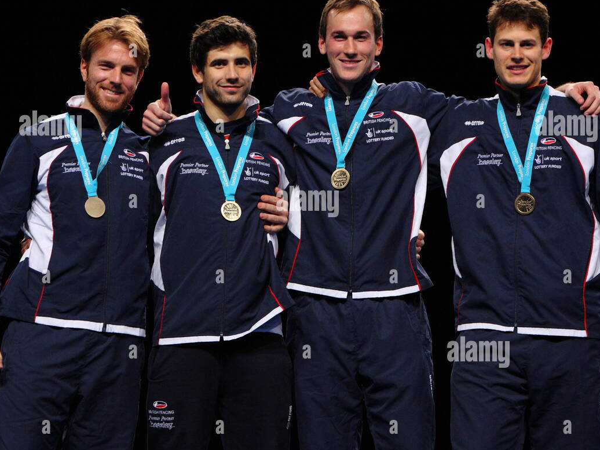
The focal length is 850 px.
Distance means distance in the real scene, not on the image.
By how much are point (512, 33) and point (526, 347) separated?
1215mm

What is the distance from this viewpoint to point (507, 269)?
10.6 ft

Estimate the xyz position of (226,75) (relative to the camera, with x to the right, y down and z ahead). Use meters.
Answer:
(-0.29, -0.60, 3.41)

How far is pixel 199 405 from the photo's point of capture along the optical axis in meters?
3.19

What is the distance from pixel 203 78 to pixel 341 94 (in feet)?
1.87

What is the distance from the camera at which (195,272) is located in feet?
10.7

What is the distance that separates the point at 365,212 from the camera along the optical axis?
11.0 ft

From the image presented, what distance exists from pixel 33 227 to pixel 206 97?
34.2 inches

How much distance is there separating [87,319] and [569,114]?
79.9 inches

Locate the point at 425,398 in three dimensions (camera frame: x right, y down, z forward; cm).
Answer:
(49, 67, 329)

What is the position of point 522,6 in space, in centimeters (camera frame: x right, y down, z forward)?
(87, -86, 334)

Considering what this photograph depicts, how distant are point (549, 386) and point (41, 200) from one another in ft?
6.92

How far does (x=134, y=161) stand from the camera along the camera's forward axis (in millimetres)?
3484

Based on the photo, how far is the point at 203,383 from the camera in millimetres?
3210

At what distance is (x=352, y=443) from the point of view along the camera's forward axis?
3.32 m

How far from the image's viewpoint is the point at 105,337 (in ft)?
10.9

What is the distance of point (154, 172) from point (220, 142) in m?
0.30

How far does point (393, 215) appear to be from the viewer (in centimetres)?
335
